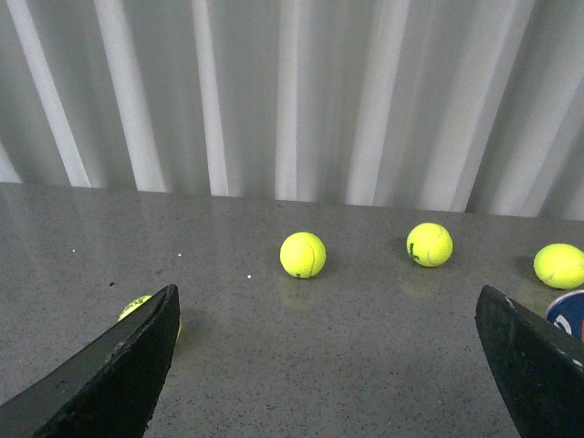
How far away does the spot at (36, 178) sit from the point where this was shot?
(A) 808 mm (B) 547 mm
A
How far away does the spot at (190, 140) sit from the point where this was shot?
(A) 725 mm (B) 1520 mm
A
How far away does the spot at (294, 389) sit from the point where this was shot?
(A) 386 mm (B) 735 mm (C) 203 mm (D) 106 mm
A
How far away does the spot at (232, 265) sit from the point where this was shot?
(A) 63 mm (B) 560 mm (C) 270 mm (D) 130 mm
B
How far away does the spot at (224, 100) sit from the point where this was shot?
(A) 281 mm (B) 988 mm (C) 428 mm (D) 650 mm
D
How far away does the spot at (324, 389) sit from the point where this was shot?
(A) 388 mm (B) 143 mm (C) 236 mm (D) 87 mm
A
